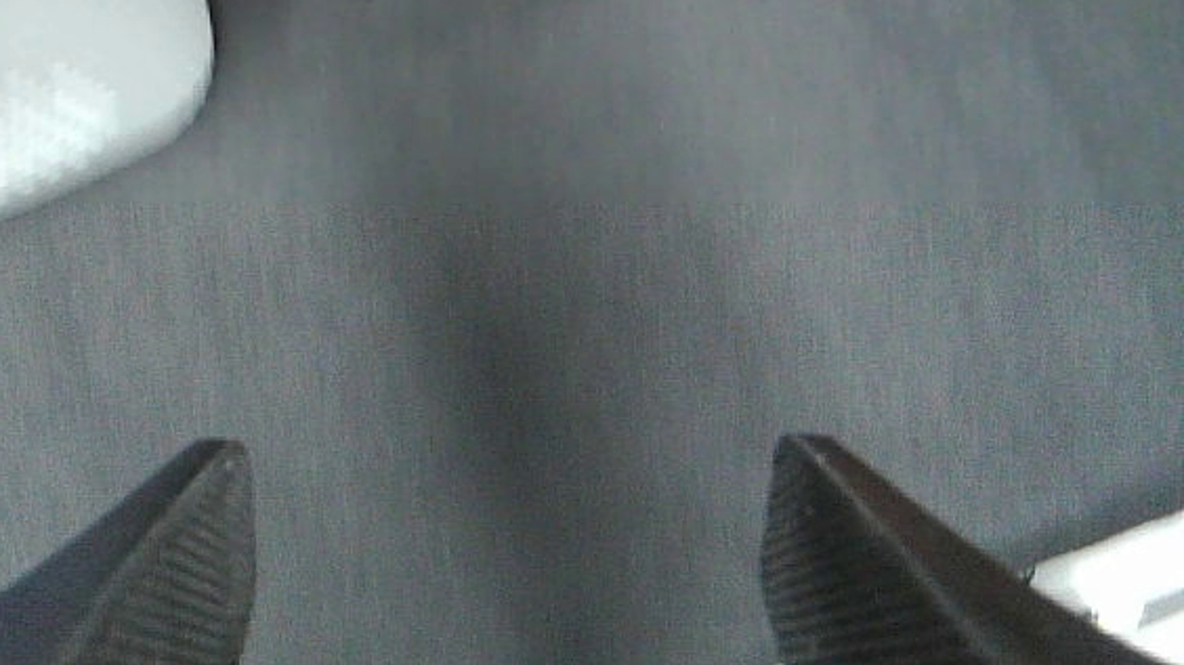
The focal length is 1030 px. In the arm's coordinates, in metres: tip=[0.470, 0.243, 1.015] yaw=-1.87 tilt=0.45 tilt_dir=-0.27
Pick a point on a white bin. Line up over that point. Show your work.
White bin: pixel (30, 43)
Spot straight below the gripper: (499, 384)
Gap right in the image ≈ -0.124 m
Gap up in the image ≈ 0.094 m
Image right, in the arm's axes = (cos(yaw), sin(yaw)) = (cos(-1.87), sin(-1.87)) = (-0.295, -0.956)
Image up, in the arm's axes = (-sin(yaw), cos(yaw)) = (0.956, -0.295)
Move = gap right × image right + gap up × image up = -0.124 × (-0.295, -0.956) + 0.094 × (0.956, -0.295) = (0.126, 0.091) m
Goal = tip + move = (0.470, 0.243) + (0.126, 0.091) = (0.596, 0.334) m
Distance to move = √(0.126² + 0.091²) = 0.155 m
Already lined up (within 0.02 m)? 0.155 ≥ 0.02, so no
